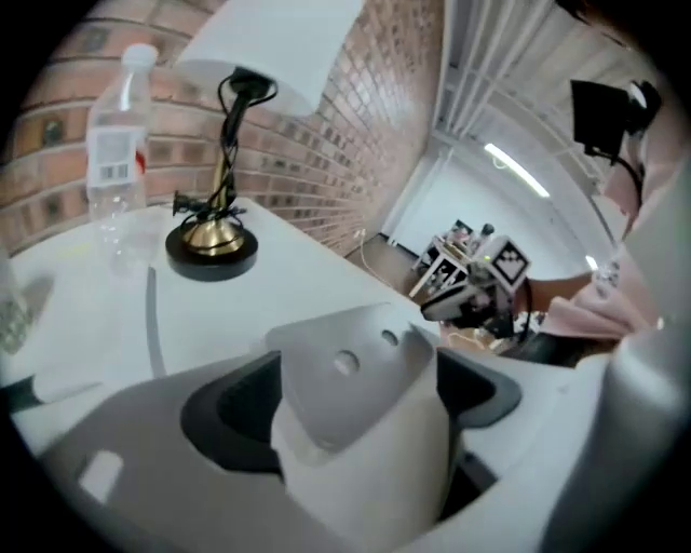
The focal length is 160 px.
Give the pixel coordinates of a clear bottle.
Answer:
[117, 142]

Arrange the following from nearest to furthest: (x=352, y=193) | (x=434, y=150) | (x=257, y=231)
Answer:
(x=257, y=231)
(x=352, y=193)
(x=434, y=150)

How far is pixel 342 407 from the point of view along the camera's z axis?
12.6 cm

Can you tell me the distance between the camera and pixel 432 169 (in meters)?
2.324

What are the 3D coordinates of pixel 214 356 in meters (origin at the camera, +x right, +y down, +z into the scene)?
(-0.115, 0.069, 0.105)

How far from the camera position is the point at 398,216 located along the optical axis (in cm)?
282.1

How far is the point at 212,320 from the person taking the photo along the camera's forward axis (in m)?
0.127

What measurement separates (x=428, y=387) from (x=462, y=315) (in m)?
0.135

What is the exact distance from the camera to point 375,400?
0.474 ft

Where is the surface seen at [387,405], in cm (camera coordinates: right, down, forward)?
(3.9, 14.0, 14.4)

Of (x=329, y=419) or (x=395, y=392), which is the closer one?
(x=329, y=419)

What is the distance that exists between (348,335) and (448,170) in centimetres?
331.2

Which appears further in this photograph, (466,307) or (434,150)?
(434,150)

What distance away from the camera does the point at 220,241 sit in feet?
0.556

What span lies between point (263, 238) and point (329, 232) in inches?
34.97

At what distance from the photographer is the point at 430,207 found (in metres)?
2.662

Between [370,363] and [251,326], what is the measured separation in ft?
0.462

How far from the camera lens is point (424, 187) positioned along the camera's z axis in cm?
248.4
